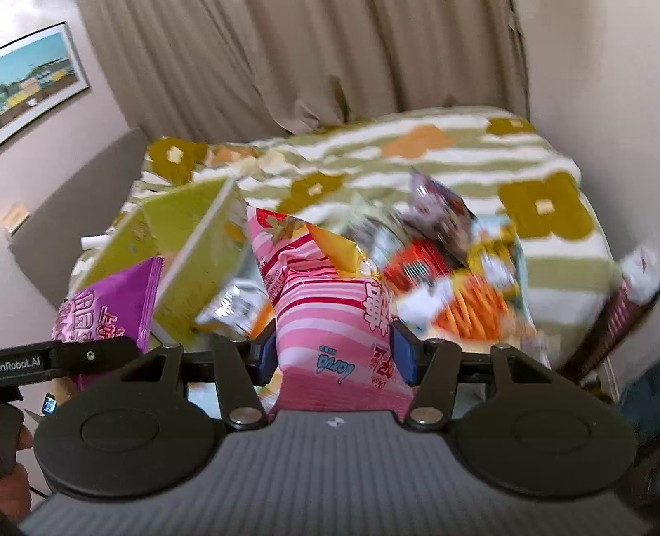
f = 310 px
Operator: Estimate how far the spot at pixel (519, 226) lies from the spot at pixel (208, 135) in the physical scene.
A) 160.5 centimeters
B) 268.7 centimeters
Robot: A)
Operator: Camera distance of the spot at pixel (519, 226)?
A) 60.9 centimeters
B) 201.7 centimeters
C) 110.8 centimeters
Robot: A)
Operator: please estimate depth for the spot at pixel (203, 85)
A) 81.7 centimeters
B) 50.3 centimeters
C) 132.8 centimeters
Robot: C)
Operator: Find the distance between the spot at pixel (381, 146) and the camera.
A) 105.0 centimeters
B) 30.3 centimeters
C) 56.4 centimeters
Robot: A)
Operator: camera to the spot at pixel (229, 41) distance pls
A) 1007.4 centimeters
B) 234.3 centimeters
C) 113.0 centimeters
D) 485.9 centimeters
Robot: C)
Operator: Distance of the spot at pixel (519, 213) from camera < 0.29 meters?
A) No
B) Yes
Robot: A)
